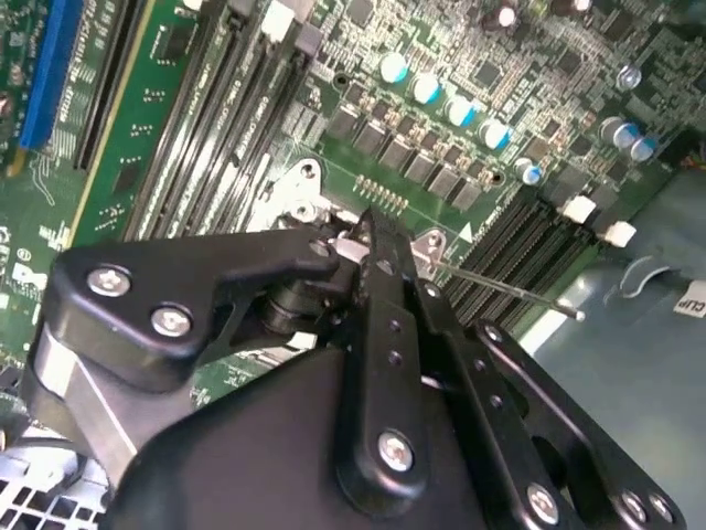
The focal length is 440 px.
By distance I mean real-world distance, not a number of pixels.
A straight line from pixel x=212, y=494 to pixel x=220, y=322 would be 1.8in long.
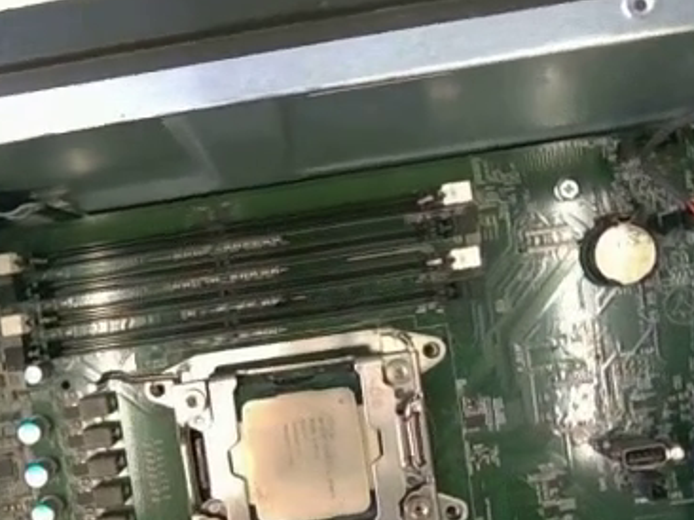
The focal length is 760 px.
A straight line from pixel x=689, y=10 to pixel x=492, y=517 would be 7.4in long.
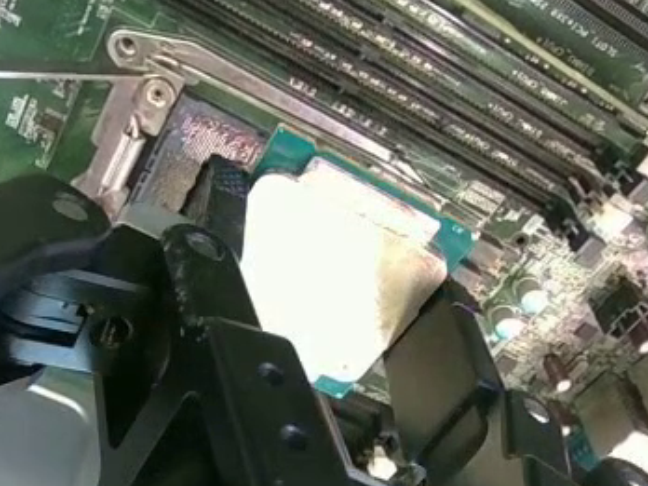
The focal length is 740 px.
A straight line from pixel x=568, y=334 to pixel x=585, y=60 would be 3.6in long.
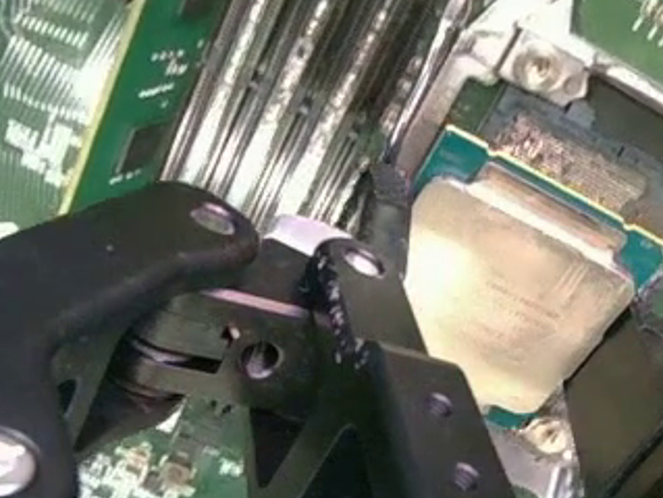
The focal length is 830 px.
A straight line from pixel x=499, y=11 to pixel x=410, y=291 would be 2.1in long.
